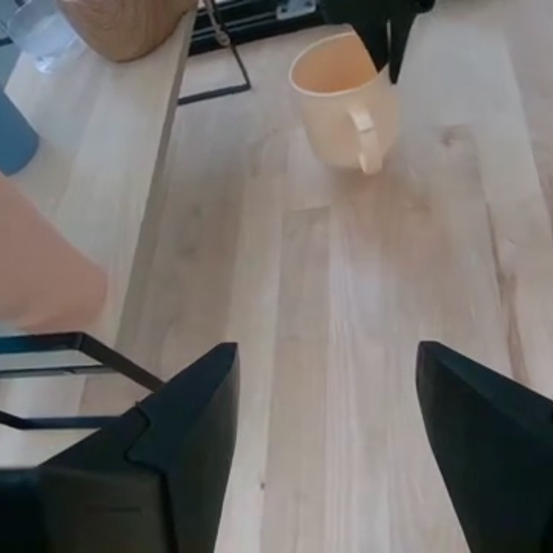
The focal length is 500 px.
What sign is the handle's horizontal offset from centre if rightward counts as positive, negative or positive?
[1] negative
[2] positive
[2]
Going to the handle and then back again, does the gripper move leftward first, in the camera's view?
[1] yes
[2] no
[2]
